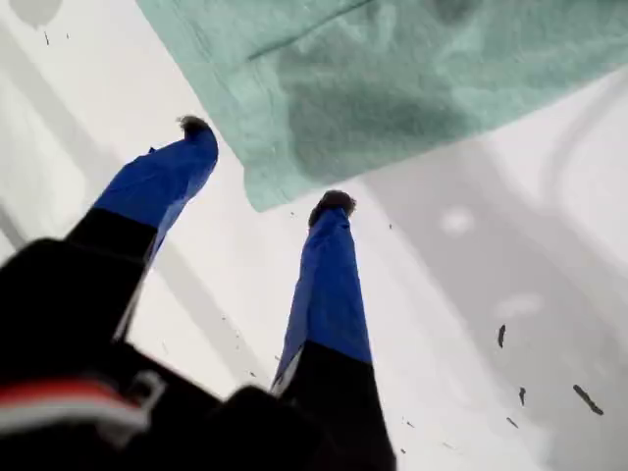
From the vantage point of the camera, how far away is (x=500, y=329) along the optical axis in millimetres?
198

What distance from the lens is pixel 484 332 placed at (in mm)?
203

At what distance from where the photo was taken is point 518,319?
192mm

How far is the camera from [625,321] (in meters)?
0.171

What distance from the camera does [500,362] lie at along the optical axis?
0.676 feet

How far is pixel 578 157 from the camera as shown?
0.153 metres
